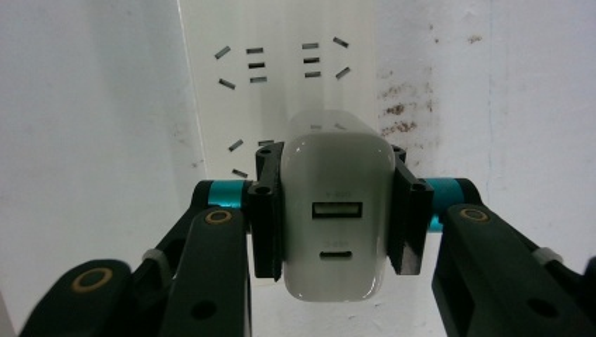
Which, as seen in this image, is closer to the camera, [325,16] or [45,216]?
[325,16]

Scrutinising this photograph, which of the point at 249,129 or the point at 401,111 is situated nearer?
the point at 249,129

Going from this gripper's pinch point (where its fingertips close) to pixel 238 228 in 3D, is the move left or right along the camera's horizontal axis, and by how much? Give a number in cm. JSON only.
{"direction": "left", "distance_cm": 2.2}

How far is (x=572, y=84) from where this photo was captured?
188 millimetres

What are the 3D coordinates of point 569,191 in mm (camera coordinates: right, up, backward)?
(182, -16, -203)

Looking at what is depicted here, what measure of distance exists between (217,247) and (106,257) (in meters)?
0.15

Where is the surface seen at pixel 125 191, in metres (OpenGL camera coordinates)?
(-0.097, -0.013, -0.172)

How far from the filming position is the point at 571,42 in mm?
182

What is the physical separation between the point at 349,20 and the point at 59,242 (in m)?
0.20

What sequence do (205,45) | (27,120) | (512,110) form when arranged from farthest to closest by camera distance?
(512,110) → (27,120) → (205,45)

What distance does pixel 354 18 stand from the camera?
0.456ft

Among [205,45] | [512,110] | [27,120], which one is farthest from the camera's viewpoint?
[512,110]

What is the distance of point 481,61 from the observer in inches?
7.03

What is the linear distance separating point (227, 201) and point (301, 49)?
0.279ft

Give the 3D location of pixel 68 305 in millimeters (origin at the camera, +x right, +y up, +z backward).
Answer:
(-38, -23, -50)

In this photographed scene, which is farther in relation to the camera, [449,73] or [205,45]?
[449,73]

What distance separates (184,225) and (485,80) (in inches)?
7.36

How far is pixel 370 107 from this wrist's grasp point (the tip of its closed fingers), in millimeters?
57

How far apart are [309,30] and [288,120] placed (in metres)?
0.04

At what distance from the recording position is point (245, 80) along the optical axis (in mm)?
140

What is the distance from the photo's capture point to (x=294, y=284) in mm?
95

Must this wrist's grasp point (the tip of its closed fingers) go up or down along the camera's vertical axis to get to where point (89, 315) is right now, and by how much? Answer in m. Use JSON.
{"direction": "down", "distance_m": 0.017}

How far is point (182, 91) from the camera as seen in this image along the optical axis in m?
0.16

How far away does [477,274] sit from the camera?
5.7 centimetres

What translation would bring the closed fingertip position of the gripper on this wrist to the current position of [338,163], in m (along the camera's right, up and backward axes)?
(0.002, 0.008, 0.029)

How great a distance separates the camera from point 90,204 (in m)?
0.17

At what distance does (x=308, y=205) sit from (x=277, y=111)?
6.9 cm
